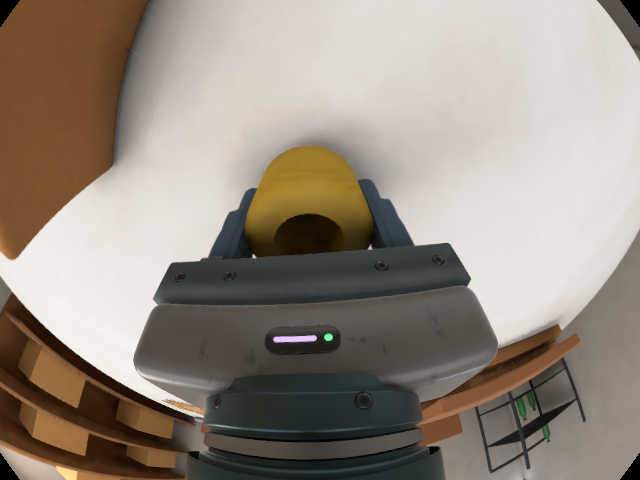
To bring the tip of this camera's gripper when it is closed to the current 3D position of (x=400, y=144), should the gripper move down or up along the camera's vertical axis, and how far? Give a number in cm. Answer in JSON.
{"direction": "up", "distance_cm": 3.9}

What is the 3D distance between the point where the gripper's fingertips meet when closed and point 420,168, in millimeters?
91

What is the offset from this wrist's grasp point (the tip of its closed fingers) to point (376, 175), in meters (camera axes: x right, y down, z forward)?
(0.051, -0.018, 0.009)

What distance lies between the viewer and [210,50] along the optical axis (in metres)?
0.103

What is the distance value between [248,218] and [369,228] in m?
0.061

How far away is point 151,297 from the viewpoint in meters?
0.264

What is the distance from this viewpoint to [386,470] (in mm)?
26

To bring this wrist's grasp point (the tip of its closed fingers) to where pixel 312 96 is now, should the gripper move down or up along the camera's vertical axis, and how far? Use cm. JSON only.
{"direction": "up", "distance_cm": 6.2}

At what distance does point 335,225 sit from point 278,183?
53mm

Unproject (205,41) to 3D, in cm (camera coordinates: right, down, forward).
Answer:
(-7.5, -12.9, 9.8)

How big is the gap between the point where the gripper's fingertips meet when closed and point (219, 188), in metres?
0.074

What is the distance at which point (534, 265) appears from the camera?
260 millimetres

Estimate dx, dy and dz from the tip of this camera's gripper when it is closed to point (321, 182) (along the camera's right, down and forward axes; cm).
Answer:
(0.8, 0.7, -6.2)

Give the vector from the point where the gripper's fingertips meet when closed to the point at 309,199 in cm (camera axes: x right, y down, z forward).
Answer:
(0.3, 1.4, -6.0)

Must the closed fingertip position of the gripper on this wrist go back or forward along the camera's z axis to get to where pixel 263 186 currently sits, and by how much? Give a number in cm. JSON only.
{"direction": "back", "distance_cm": 5.0}

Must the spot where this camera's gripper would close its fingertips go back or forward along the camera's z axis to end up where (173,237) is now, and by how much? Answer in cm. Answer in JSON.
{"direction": "forward", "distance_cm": 3.8}

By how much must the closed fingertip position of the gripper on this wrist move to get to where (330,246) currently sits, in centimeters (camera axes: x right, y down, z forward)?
(1.3, 3.5, -2.6)

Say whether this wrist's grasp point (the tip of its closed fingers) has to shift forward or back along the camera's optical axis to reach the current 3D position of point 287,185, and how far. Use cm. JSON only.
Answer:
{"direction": "back", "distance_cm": 6.2}

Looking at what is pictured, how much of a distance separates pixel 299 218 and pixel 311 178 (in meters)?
0.066

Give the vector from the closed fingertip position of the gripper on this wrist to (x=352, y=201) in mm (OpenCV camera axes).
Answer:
(22, 14, -57)
